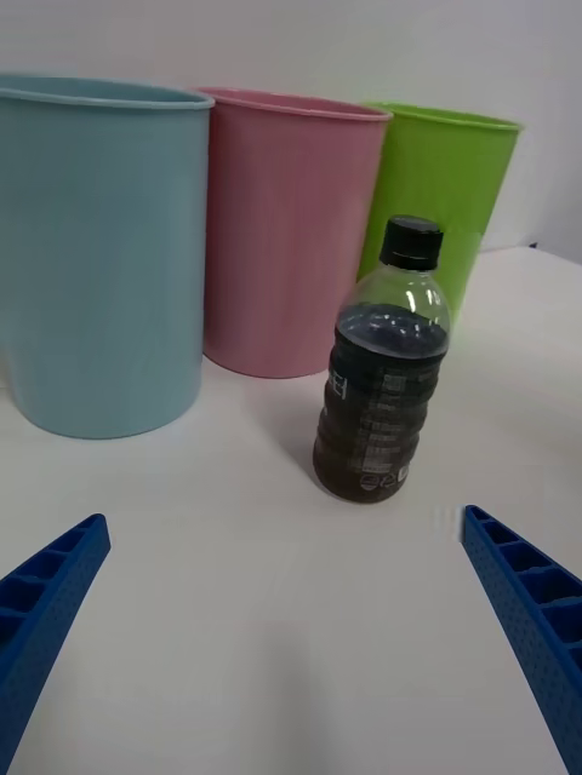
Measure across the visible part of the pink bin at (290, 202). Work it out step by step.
Actual size ≈ 26.5 cm
Edge pixels: (265, 375), (297, 97)
Apparent size = √((297 - 265)² + (375 - 97)²) = 280 px
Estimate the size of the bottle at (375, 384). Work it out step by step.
Actual size ≈ 18.2 cm
Edge pixels: (342, 496), (426, 220)
Apparent size = √((426 - 342)² + (496 - 220)²) = 288 px
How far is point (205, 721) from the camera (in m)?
0.206
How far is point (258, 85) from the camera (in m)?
0.454
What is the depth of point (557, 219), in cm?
92.6
